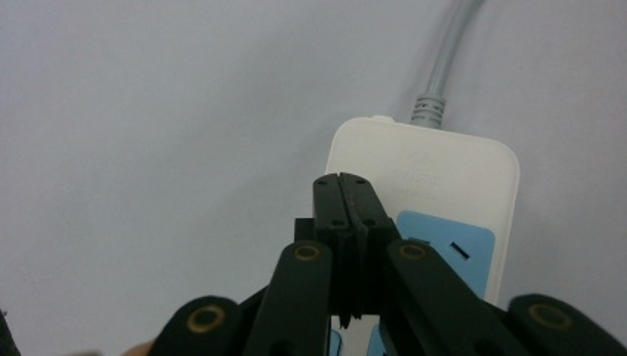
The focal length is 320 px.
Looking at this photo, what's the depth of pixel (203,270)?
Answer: 16.7 cm
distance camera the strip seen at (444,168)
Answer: 12.4 cm
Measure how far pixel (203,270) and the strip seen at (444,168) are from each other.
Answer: 12.8 cm
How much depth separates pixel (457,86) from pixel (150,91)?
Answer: 3.6 cm
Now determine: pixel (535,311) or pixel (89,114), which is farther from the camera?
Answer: Pixel (89,114)
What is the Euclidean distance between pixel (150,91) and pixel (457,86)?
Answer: 17.3 cm
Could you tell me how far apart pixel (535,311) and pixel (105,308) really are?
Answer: 20.0 cm
